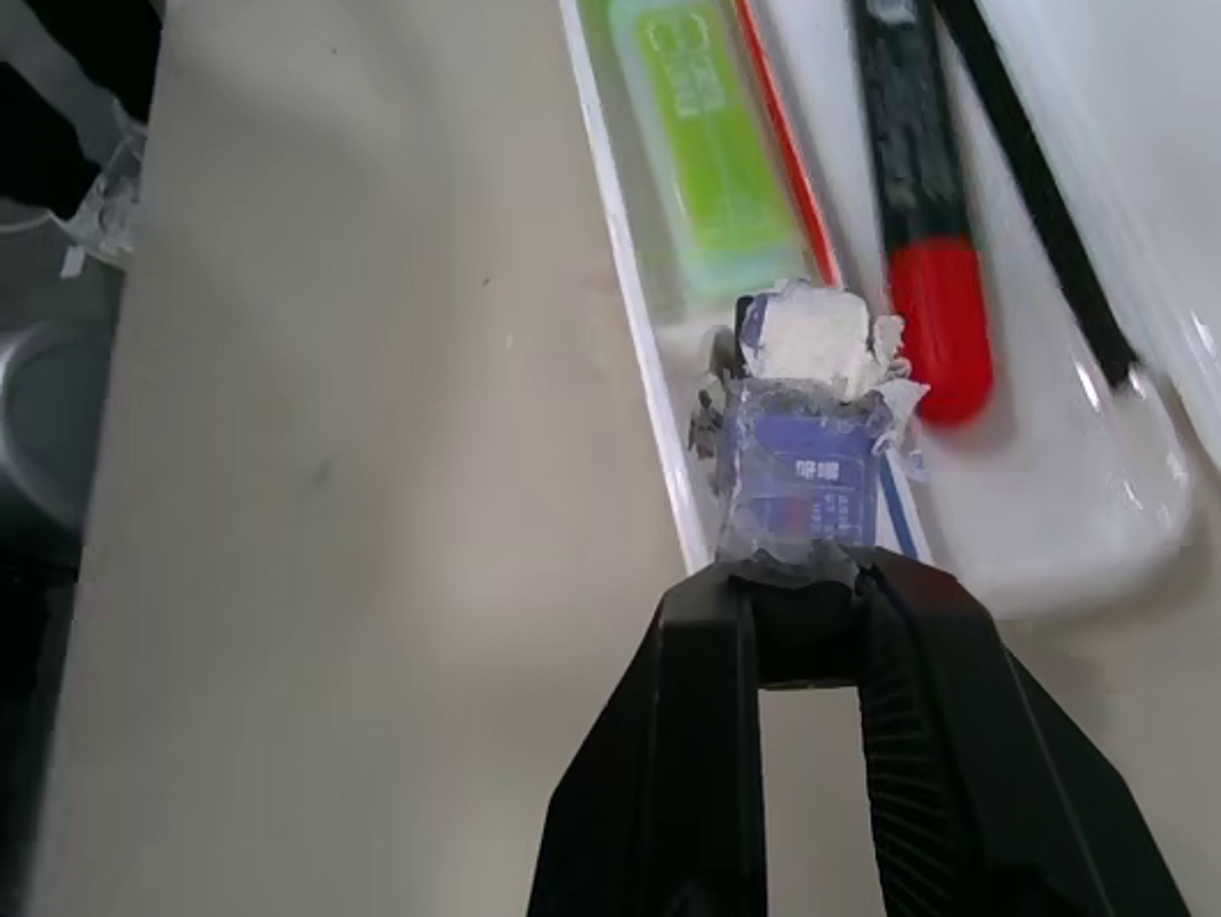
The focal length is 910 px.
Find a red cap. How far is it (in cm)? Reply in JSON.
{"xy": [934, 337], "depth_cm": 16.9}
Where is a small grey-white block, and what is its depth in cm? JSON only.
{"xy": [800, 441], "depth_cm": 9.7}
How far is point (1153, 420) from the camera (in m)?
0.17
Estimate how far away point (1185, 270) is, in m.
0.18
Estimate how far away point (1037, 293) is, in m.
0.18
